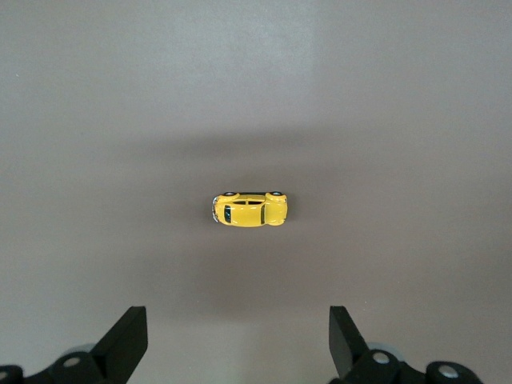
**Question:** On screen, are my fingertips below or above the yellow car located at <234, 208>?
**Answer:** below

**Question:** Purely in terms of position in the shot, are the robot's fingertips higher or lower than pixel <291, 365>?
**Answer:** higher

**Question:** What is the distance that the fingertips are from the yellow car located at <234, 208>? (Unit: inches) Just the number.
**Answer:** 10.6

